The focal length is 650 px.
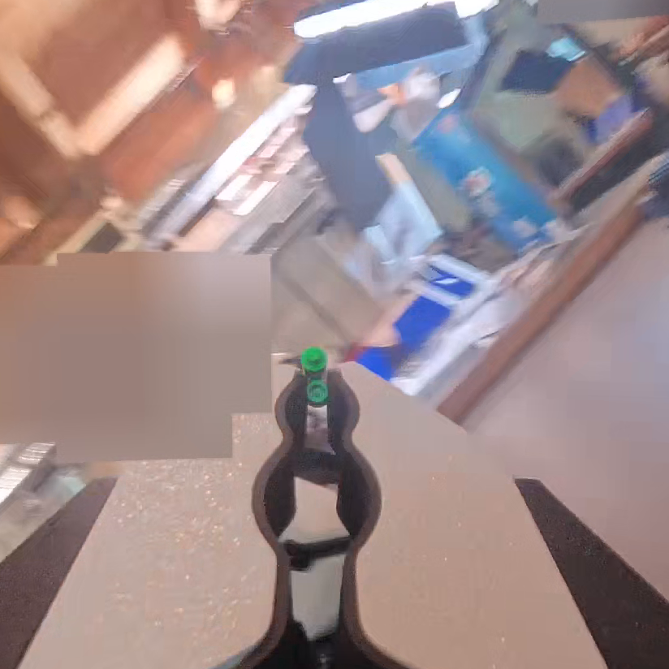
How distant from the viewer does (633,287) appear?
65.5cm

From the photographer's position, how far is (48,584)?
74 millimetres

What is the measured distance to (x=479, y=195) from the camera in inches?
38.49

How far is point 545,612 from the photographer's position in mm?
73

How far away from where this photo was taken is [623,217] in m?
0.852

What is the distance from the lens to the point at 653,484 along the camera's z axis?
1.081 feet

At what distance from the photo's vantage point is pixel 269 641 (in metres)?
0.068

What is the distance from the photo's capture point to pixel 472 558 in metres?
0.080

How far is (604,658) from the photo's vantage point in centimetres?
6.7
